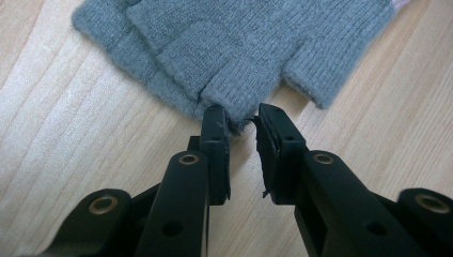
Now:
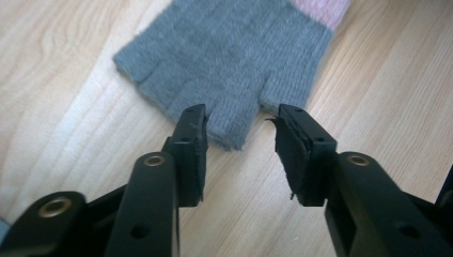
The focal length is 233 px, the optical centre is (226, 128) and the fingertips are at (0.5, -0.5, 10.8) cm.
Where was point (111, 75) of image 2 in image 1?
[64, 34]
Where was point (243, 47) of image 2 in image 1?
out of view
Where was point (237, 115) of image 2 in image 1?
[249, 85]
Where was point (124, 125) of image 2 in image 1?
[89, 105]
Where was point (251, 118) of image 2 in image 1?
[266, 93]
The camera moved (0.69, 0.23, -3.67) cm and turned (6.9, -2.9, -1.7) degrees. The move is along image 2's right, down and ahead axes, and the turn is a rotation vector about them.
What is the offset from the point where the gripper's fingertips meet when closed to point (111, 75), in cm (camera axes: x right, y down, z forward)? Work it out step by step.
Match in image 1: (64, 34)
Lens distortion: small
With the camera's turn undone = (64, 34) rotated by (-6.9, 2.9, 1.7) degrees = (89, 63)
Shift in x = 89 − 111 = -22 px
Pixels from centre = 89 − 226 = -137 px
Depth = (focal length × move right − pixels from centre × move ahead) ÷ shift = (233 × 0.69 − (-137) × (-3.67)) ÷ (-22) = (160.77 − 502.79) ÷ (-22) = -342.02 ÷ (-22) = 15.5 cm
Right of the camera = (x − centre x) × depth ÷ focal length = (111 − 226) × 15.5 ÷ 233 = -7.7 cm
Down from the camera = (y − centre y) × depth ÷ focal length = (75 − 128) × 15.5 ÷ 233 = -3.5 cm
Offset = (right, down, depth) − fingertips = (-7.7, -3.5, 15.5) − (0.5, -0.5, 10.8) = (-8.2, -3.0, 4.7) cm
If I closed now, would that point be between the fingertips? no
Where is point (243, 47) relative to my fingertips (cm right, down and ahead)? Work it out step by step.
Match in image 1: out of view, so can't triangulate
Depth by eye ≈ 15.6 cm
Right of the camera = (x − centre x) × depth ÷ focal length = (243 − 226) × 15.6 ÷ 233 = 1.1 cm
Down from the camera = (y − centre y) × depth ÷ focal length = (47 − 128) × 15.6 ÷ 233 = -5.4 cm
Offset = (right, down, depth) − fingertips = (1.1, -5.4, 15.6) − (0.5, -0.5, 10.8) = (0.6, -4.9, 4.8) cm
If I closed now, would that point be between the fingertips? no
